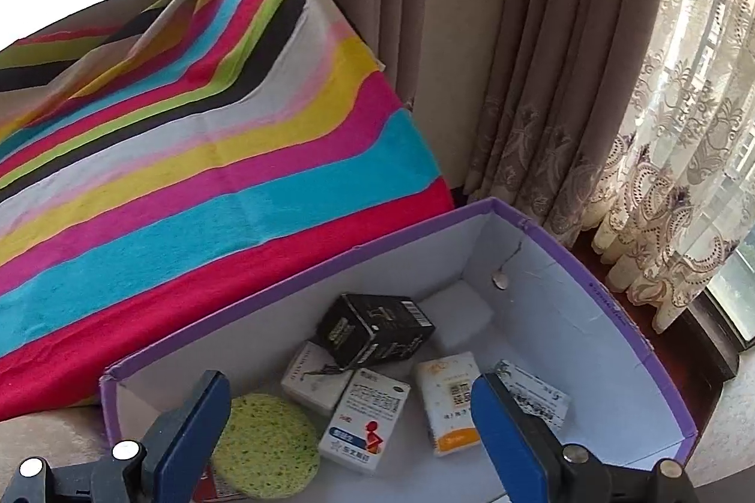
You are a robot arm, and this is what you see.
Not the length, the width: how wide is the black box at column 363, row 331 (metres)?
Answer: 0.05 m, roughly.
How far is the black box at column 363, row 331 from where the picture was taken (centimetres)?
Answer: Approximately 23 cm.
